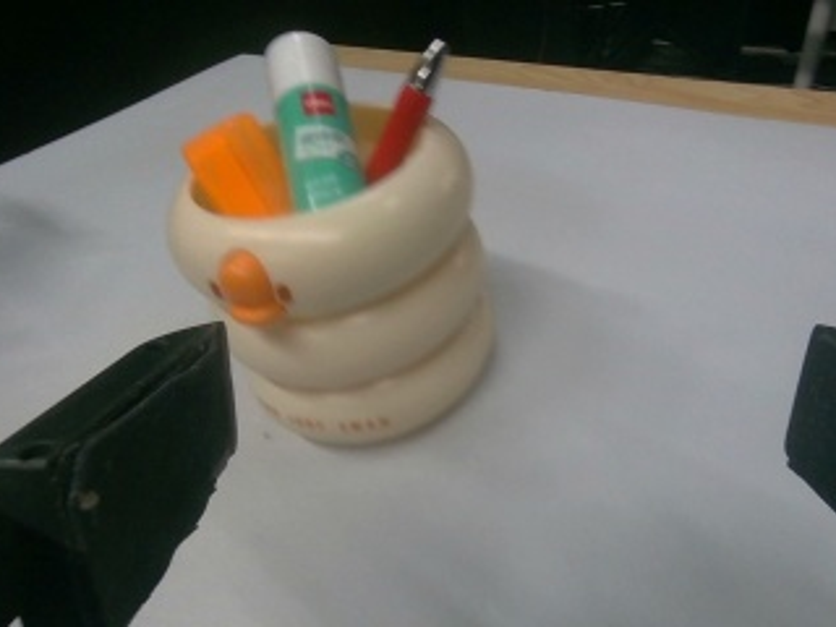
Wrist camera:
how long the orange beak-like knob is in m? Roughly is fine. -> 0.02 m
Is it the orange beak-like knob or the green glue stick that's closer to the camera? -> The orange beak-like knob
